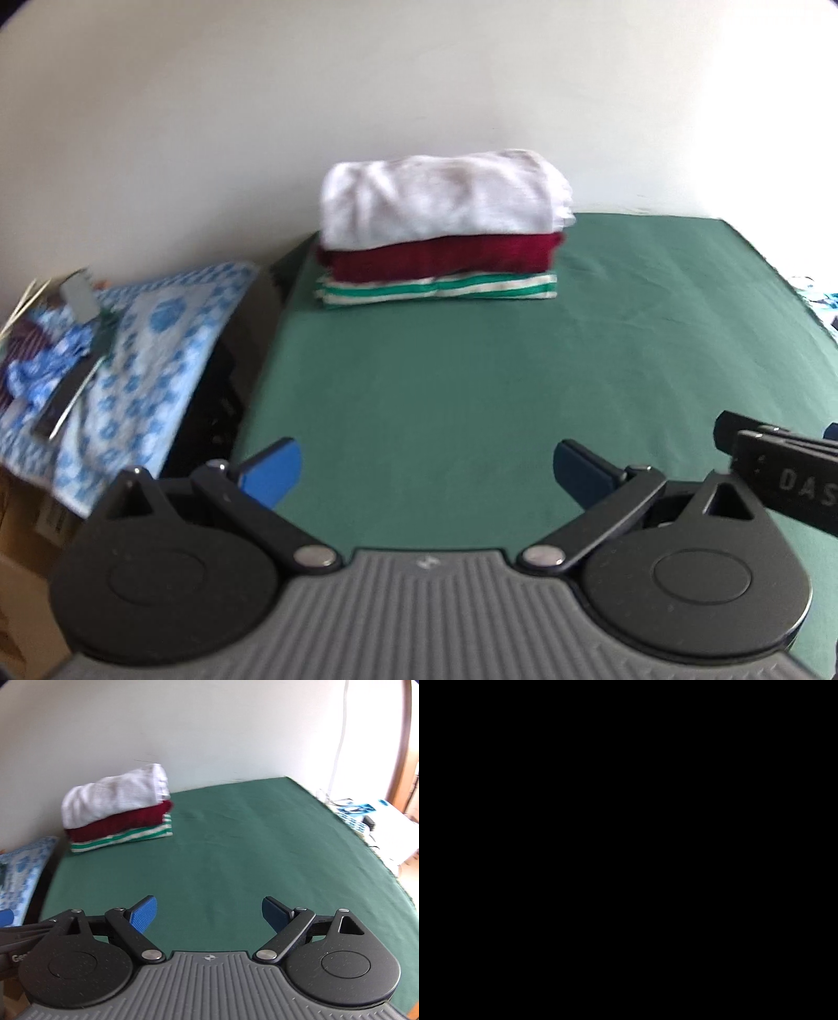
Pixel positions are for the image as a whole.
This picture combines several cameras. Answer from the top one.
front-most of the green table at column 472, row 377, the blue-and-white checked cloth at column 141, row 361 = green table
distance camera to point column 197, row 502 (inches) = 3
point column 176, row 411 depth estimate (inches) = 15
d(the green table at column 472, row 377, the blue-and-white checked cloth at column 141, row 361) (inches) = 17
distance from camera to point column 518, row 407 (inches) = 13
